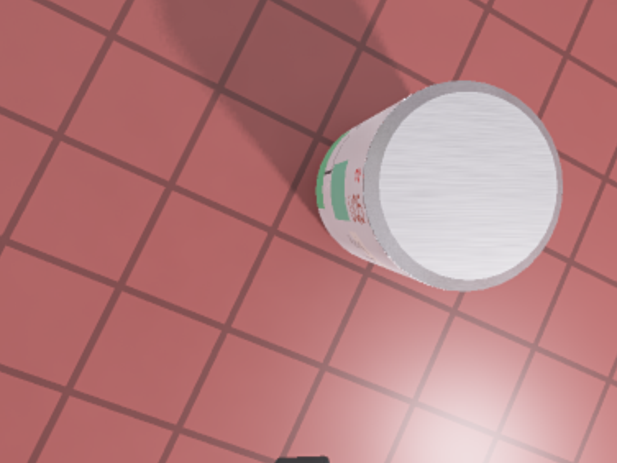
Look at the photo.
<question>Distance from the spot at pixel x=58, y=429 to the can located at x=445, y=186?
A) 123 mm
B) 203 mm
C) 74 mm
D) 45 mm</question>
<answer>B</answer>
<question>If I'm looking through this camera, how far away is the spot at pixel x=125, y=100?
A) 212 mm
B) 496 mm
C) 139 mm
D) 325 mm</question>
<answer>D</answer>
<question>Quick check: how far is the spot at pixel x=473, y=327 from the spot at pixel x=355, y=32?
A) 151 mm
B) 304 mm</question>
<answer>A</answer>
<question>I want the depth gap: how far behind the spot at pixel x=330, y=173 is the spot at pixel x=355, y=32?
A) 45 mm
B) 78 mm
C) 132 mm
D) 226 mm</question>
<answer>A</answer>
